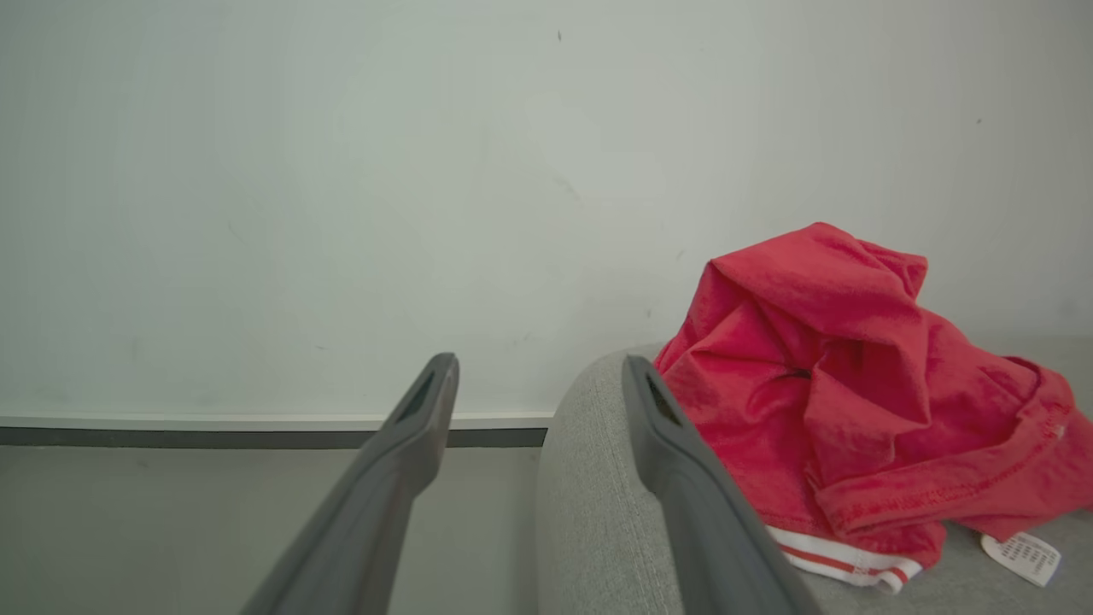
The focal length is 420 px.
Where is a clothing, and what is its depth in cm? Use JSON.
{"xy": [882, 430], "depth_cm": 15.7}
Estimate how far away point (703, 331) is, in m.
0.239
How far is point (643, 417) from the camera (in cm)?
8.8
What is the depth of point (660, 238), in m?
0.553
